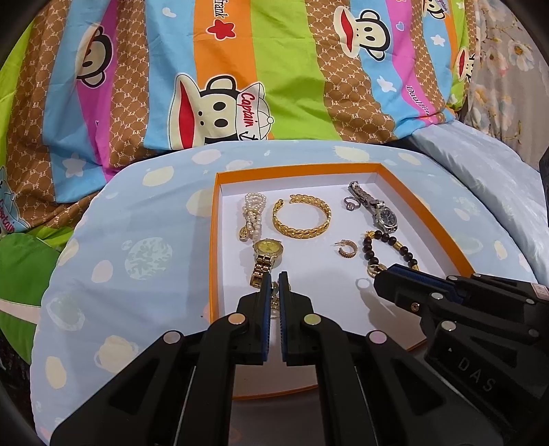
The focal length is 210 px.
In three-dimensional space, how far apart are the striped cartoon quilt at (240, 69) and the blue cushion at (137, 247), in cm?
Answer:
39.3cm.
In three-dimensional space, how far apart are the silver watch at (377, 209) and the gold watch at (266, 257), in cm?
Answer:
13.1cm.
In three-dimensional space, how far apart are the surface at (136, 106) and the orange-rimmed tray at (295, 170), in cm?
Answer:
40.5cm.
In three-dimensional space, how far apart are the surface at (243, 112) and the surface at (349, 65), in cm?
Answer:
30.9cm.
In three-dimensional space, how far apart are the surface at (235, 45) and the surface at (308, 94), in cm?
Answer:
20.1cm.
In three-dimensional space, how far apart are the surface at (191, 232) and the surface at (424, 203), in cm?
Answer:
29.1cm.
